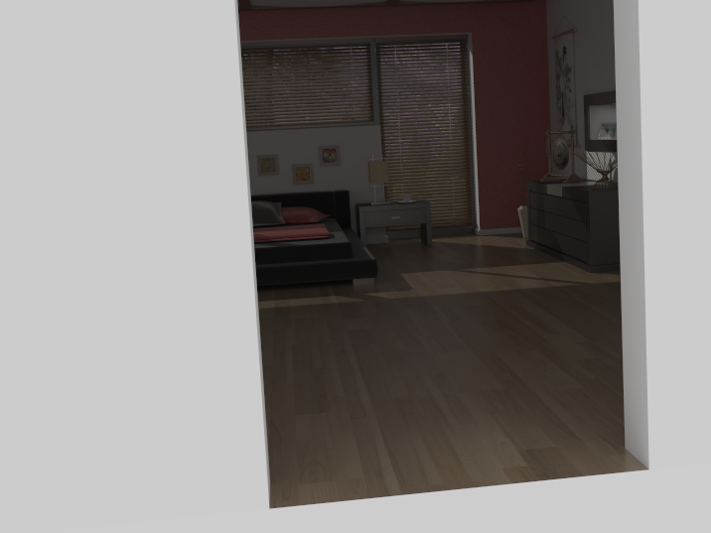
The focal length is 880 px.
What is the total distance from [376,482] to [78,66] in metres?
1.55

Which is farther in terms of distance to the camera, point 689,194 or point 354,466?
point 354,466

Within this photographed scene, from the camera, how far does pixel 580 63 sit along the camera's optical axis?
8011 mm

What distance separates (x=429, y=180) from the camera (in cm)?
923

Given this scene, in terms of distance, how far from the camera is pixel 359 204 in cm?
871

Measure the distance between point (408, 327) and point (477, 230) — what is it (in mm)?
4318

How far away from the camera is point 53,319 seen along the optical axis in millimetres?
2578

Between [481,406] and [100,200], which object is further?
[481,406]

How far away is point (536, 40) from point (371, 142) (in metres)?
2.03

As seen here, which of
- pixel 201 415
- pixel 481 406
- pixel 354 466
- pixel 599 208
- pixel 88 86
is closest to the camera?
pixel 88 86

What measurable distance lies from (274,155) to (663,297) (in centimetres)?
642

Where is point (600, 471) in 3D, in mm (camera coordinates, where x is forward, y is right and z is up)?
(2809, 781, -655)

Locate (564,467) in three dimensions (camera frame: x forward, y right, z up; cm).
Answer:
(286, 68, -65)

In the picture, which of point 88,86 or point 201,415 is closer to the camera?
point 88,86

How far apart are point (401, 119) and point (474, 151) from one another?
2.73 feet

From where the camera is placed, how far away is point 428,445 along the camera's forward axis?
3155 millimetres

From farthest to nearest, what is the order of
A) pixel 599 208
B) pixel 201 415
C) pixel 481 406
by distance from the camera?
pixel 599 208, pixel 481 406, pixel 201 415

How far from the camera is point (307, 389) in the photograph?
3.94 m

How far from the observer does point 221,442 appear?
267 centimetres

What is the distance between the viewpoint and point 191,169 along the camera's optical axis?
2.55 m

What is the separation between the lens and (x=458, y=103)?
30.2 feet

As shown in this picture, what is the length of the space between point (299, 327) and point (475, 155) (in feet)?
14.6

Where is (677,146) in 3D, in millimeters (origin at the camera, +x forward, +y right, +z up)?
(2657, 994, 370)
